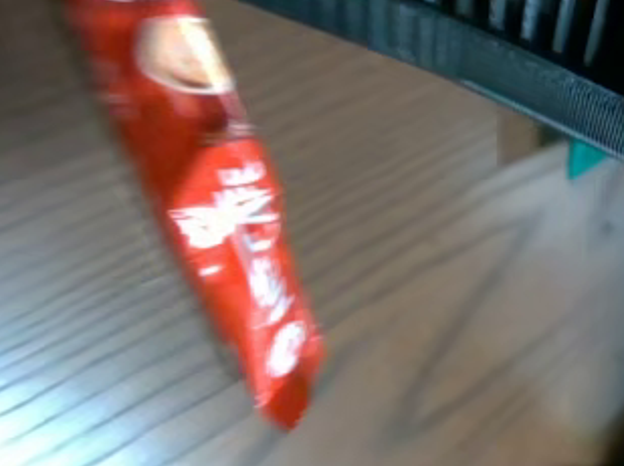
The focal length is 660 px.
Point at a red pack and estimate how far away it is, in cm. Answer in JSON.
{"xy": [162, 73], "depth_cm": 14.2}
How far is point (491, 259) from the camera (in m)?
0.257
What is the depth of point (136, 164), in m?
0.149
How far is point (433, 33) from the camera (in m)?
0.091
